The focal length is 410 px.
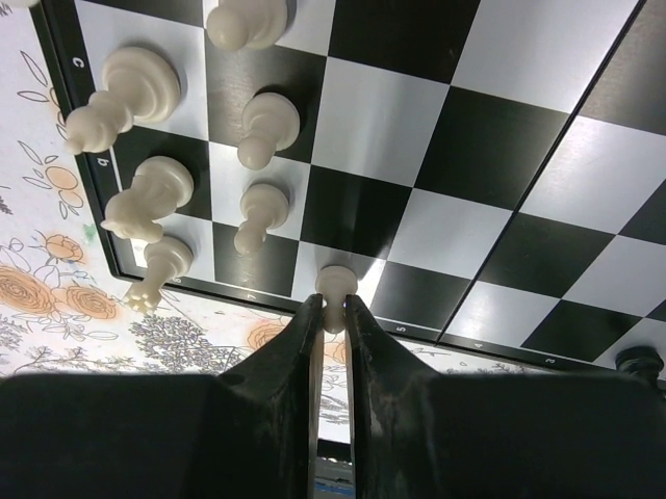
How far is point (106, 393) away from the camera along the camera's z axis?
0.108ft

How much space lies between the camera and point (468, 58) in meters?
0.097

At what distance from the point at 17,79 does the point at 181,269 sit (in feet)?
0.271

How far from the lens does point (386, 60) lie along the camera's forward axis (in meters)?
0.100

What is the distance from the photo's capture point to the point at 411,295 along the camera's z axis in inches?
6.13

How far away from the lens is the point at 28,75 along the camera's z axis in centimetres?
13.3

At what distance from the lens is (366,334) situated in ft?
0.347

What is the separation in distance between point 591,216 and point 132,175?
146mm

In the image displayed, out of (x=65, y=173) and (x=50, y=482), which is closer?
(x=50, y=482)

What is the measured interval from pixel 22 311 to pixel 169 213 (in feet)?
0.566

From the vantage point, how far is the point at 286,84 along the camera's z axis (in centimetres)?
10.7

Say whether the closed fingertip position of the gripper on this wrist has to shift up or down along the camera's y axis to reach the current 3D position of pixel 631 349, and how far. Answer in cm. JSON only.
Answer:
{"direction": "down", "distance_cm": 1.9}

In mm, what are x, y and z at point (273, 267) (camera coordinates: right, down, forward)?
(-24, 5, 156)

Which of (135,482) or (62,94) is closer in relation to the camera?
(135,482)

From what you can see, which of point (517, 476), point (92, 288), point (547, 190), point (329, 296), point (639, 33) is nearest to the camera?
point (517, 476)

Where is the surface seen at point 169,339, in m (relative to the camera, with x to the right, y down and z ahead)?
(-0.095, 0.049, 0.230)

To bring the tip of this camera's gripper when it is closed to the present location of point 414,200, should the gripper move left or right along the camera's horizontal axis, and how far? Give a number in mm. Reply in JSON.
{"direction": "right", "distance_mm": 26}

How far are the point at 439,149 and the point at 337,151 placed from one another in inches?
1.14

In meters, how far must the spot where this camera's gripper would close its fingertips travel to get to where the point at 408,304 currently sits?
0.031

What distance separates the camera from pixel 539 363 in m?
0.174

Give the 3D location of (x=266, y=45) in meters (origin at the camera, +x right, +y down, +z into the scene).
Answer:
(-0.017, -0.049, 0.096)

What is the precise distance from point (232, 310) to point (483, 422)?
0.185 metres

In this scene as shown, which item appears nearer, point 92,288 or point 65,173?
point 65,173

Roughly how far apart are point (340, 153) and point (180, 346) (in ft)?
0.553

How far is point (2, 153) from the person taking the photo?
15.7 cm

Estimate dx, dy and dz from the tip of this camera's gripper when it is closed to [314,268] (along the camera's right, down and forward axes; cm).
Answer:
(-0.7, -1.4, 0.4)

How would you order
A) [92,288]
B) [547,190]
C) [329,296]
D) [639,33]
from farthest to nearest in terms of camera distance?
1. [92,288]
2. [329,296]
3. [547,190]
4. [639,33]
